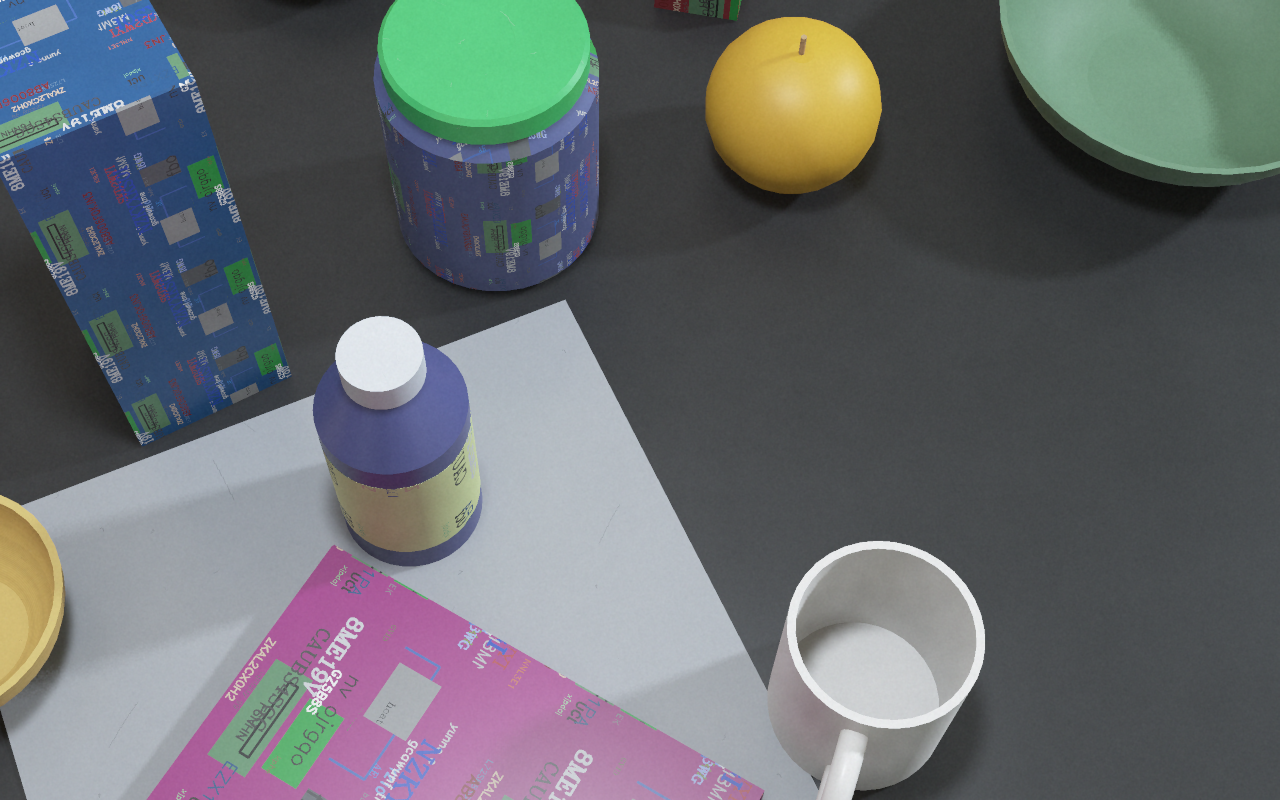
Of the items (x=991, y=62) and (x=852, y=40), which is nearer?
(x=852, y=40)

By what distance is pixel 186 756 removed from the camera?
0.625 metres

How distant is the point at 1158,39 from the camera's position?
80.8cm

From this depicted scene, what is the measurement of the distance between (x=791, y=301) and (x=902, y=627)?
6.32 inches

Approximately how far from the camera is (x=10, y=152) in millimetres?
526

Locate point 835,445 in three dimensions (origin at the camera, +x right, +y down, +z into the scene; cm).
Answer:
(8.2, 1.9, 70.5)

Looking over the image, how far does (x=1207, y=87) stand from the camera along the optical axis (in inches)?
31.29

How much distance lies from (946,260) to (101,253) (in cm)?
36.2

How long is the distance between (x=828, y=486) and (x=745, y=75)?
0.177 metres

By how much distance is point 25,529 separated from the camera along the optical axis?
0.645 metres

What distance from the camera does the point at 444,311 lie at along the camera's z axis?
0.732 m

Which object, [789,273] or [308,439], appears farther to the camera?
[789,273]

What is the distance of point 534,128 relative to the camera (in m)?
0.644

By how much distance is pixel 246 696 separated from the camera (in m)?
0.636

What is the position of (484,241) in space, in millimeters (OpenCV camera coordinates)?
(-64, -65, 696)

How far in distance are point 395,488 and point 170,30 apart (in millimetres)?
313
